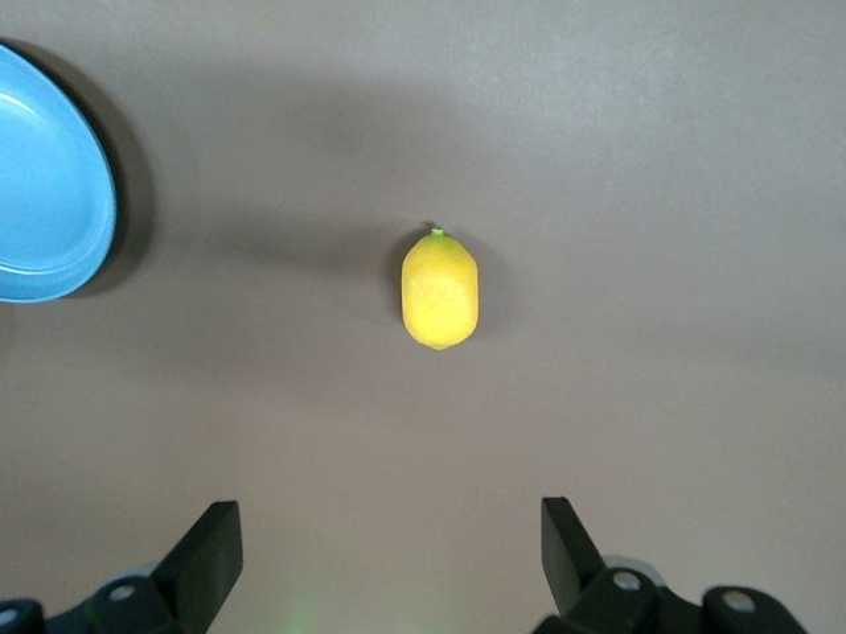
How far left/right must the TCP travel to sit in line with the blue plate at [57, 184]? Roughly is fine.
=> left by 11 inches
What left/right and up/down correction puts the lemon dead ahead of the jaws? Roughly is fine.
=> right by 1 inch / up by 3 inches
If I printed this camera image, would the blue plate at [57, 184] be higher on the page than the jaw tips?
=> yes
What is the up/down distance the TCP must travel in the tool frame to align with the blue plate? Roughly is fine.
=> up by 5 inches
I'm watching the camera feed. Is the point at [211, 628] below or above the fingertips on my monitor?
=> below
